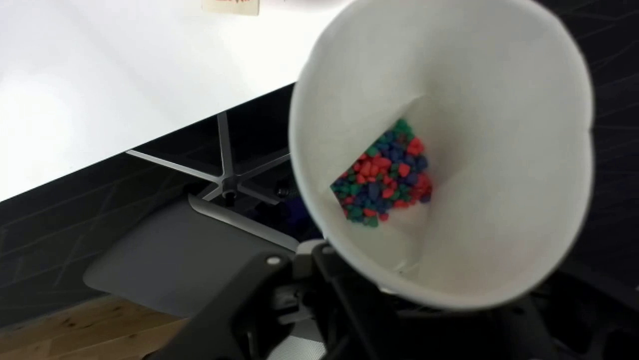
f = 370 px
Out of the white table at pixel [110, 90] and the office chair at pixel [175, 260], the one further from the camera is the office chair.
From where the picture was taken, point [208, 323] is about 8.6 centimetres away.
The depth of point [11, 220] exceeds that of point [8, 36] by 128.5 centimetres.
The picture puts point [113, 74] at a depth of 24.1 centimetres.
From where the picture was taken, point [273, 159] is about 124.6 centimetres away.
